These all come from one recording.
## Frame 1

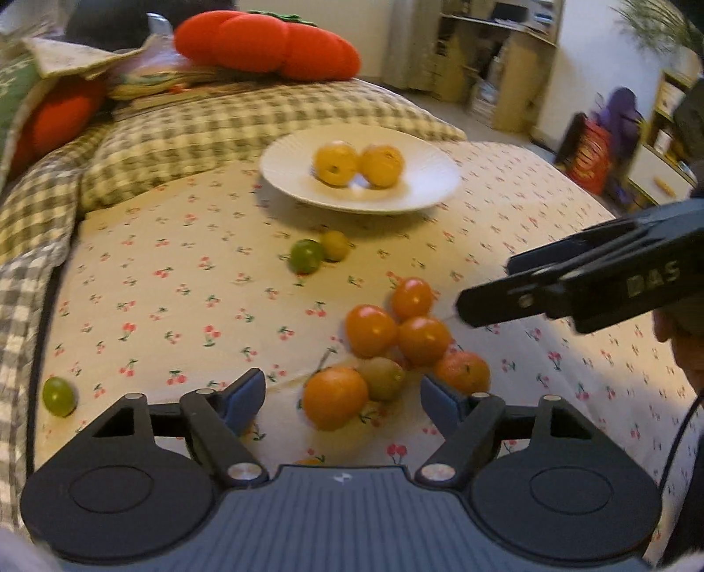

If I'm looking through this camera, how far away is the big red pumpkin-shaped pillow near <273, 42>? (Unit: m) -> 0.388
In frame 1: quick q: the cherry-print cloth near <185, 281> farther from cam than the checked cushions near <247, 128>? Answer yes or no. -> no
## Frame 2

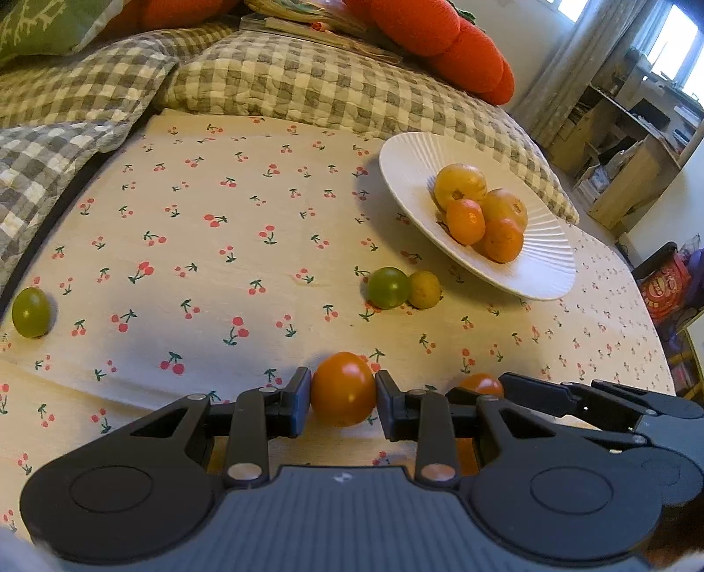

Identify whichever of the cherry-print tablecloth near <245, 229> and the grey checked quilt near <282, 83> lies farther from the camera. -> grey checked quilt
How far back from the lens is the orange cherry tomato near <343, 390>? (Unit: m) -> 0.140
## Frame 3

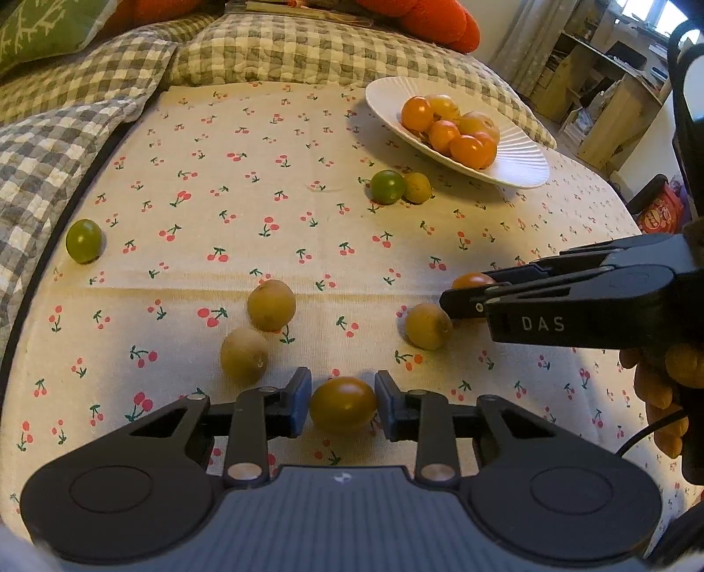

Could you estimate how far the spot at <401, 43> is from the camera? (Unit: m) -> 0.365
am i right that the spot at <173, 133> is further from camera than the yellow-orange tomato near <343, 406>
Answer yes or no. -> yes
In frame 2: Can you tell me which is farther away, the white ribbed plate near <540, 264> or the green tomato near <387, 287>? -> white ribbed plate
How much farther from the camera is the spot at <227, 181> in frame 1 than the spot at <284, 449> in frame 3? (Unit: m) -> 0.205
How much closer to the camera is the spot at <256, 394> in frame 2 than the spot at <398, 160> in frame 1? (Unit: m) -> 0.229
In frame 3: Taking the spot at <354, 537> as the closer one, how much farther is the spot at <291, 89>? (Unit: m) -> 0.292
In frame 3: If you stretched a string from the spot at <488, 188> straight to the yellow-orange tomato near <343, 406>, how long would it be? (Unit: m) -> 0.277
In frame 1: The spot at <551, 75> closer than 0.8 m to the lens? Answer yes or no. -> no
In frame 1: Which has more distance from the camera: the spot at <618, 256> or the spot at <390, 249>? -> spot at <390, 249>
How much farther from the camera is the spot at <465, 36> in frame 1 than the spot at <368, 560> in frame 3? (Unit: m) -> 1.638
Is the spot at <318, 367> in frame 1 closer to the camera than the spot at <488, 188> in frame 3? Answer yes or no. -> yes
